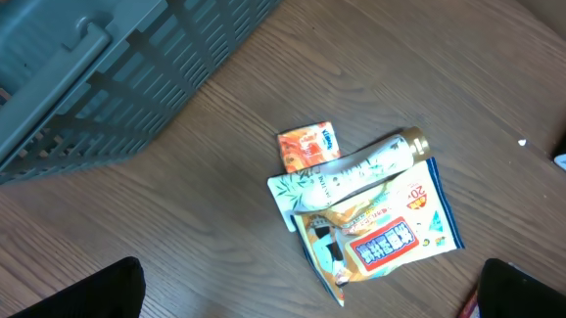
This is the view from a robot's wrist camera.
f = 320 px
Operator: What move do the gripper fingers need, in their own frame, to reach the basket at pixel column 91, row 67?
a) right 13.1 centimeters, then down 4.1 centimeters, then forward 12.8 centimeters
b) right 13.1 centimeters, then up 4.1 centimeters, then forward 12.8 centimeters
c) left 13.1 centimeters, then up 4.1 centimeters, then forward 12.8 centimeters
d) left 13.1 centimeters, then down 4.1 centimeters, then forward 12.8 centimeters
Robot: c)
